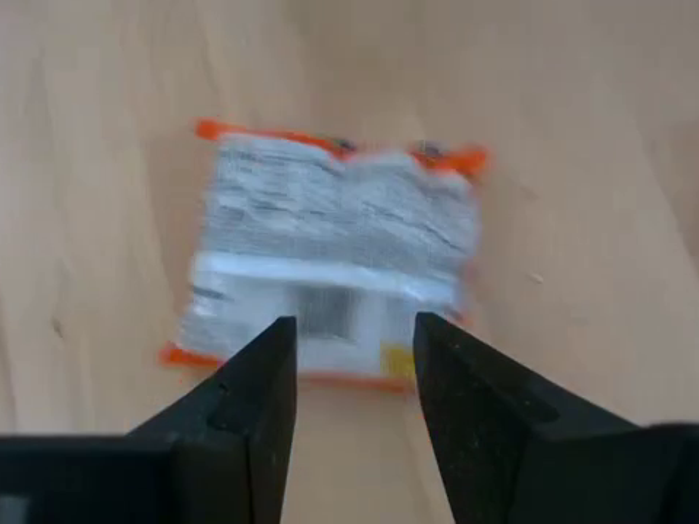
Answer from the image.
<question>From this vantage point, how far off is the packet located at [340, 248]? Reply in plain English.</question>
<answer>The range from the camera to the packet located at [340, 248] is 19.6 cm.</answer>
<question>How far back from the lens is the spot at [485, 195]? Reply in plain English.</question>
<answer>Looking through the camera, the spot at [485, 195] is about 23.1 cm away.</answer>
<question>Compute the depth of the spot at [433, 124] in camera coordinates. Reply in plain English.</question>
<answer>The spot at [433, 124] lies at roughly 23.6 cm from the camera.</answer>
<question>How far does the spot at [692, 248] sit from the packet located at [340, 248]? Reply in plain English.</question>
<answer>The packet located at [340, 248] and the spot at [692, 248] sit about 16.0 cm from each other.</answer>
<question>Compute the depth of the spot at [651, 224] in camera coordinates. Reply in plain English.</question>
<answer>Measured from the camera, the spot at [651, 224] is 22.5 cm away.</answer>
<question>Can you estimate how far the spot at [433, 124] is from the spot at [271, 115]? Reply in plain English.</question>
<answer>The distance from the spot at [271, 115] to the spot at [433, 124] is 8.2 cm.</answer>
